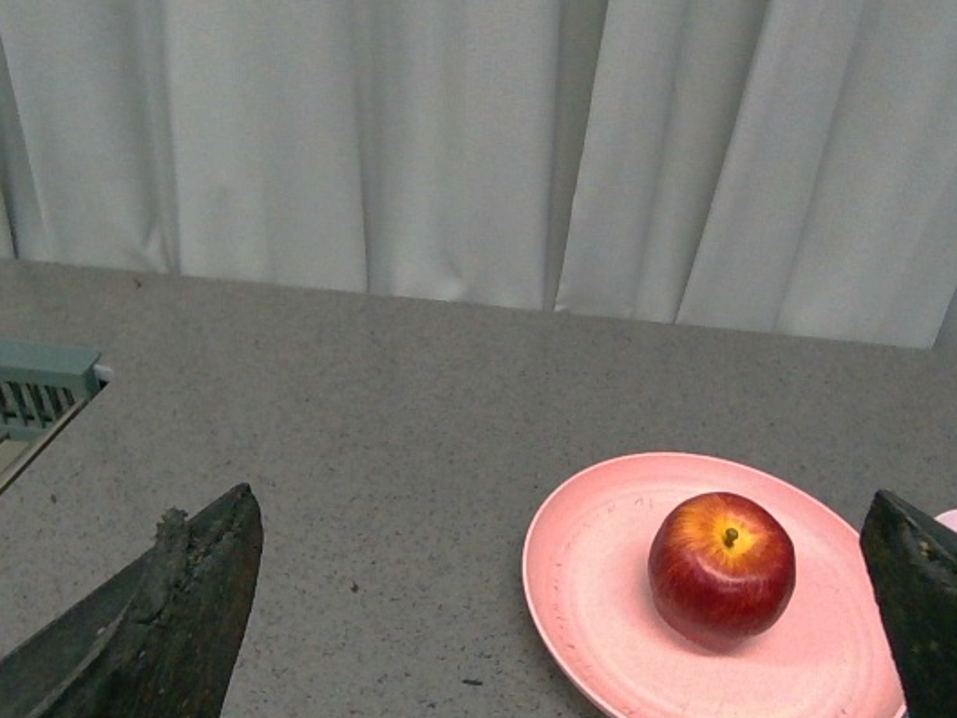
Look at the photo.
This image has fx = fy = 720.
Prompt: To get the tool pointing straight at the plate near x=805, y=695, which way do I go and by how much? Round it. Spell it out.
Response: right: sixteen centimetres and down: twenty-eight centimetres

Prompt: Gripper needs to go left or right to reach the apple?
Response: right

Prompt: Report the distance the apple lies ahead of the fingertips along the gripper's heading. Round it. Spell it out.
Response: twenty centimetres

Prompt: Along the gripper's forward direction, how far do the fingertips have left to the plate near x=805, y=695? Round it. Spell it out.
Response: seventeen centimetres

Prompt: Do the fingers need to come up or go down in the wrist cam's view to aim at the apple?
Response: down

